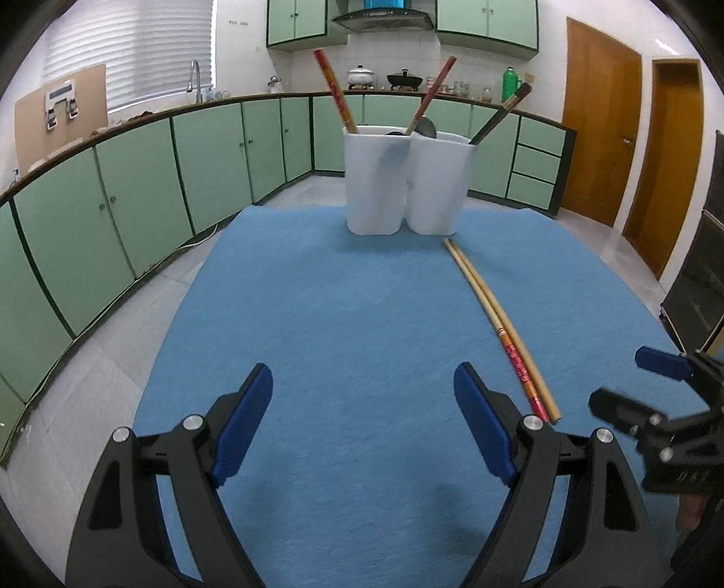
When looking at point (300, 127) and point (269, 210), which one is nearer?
point (269, 210)

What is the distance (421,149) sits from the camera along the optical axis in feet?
0.842

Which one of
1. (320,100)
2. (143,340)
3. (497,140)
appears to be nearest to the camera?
(143,340)

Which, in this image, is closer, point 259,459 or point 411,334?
point 259,459

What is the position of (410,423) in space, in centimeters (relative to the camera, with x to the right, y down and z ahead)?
(2.7, 7.5, 15.0)

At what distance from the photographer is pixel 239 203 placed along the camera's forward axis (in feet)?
5.092

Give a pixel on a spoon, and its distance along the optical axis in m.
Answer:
[426, 125], 0.273 m

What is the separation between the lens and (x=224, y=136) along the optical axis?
4.064 ft

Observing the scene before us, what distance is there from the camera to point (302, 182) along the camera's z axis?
85.21 inches

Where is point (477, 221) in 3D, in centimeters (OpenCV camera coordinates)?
(16.6, -10.9, 37.4)

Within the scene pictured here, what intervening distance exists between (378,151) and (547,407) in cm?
26.5

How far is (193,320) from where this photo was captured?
0.696 ft

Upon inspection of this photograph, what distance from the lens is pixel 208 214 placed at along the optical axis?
4.427ft

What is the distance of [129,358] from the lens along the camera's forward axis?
73.5cm

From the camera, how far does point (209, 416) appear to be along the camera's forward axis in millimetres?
75

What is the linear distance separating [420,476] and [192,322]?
0.701 feet

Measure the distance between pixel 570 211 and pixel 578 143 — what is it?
0.704 meters

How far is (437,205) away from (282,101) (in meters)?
1.957
